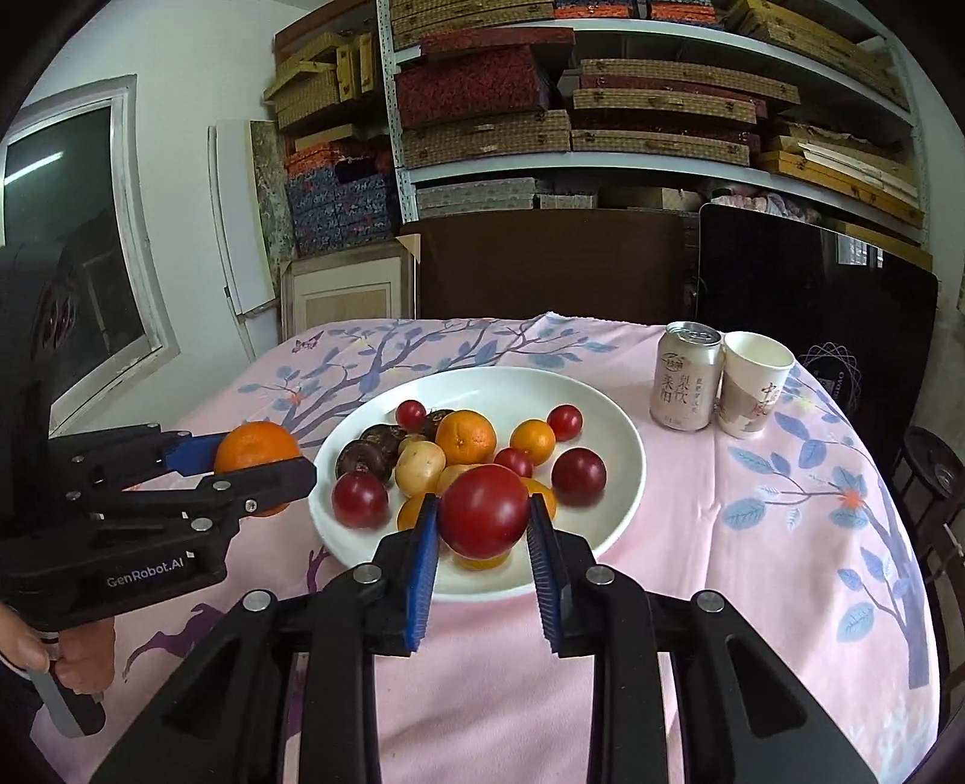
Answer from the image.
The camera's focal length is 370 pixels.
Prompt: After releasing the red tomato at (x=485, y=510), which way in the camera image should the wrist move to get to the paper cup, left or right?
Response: Right.

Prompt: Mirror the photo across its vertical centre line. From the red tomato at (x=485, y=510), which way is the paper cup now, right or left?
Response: Left.

